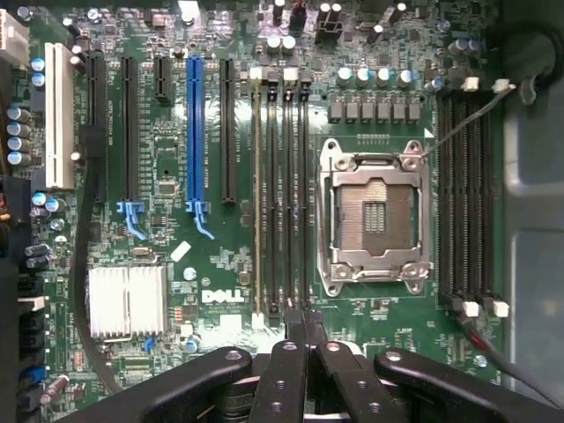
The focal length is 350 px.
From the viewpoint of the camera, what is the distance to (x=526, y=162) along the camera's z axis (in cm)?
22.4

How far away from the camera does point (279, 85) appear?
0.732 ft

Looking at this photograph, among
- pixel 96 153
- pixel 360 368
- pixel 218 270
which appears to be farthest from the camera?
pixel 218 270

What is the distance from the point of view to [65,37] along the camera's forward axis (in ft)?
0.717

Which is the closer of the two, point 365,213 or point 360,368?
point 360,368

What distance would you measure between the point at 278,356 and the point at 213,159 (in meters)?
0.152

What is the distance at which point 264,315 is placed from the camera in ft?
0.733

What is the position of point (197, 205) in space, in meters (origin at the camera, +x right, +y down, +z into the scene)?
(-0.051, -0.006, 0.211)

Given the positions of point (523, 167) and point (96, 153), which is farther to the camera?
point (523, 167)

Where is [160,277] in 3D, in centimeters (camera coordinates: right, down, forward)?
(-7.5, 3.8, 21.6)

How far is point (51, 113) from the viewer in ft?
0.673

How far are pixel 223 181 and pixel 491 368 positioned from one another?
0.736ft

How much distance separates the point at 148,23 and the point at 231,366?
0.724ft

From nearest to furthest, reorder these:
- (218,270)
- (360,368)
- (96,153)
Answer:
(360,368) < (96,153) < (218,270)

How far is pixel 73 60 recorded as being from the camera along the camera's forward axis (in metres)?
0.207

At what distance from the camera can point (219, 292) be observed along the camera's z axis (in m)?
0.225

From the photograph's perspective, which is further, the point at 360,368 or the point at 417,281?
the point at 417,281

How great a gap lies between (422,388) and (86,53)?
254mm

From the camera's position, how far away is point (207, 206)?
8.84 inches

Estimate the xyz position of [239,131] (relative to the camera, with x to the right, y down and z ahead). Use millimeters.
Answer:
(-27, -55, 226)

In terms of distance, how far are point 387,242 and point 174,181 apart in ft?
0.476

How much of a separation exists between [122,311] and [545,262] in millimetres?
259

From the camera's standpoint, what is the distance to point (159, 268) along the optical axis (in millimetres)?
217
